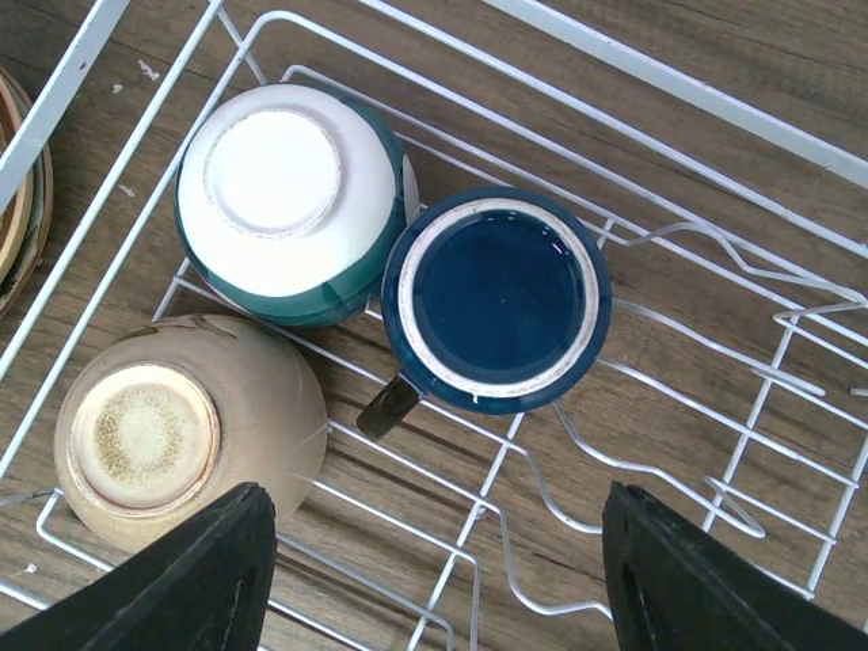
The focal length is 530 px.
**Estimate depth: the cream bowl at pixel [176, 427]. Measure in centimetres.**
About 20.3 centimetres

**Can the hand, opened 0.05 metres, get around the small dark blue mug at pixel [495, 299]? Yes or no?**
No

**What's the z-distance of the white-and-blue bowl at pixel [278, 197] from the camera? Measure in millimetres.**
About 212 millimetres

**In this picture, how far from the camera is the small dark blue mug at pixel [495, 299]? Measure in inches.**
About 7.1 inches

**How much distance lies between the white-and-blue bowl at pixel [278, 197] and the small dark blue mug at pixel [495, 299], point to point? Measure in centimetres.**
About 9.8 centimetres

